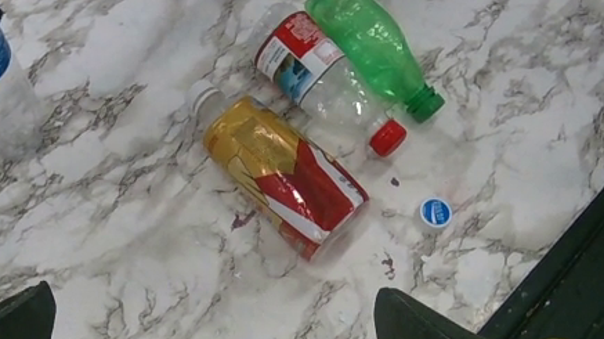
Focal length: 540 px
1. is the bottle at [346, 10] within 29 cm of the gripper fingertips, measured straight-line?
nope
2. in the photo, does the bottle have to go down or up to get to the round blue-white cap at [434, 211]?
down
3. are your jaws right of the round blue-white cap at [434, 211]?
nope
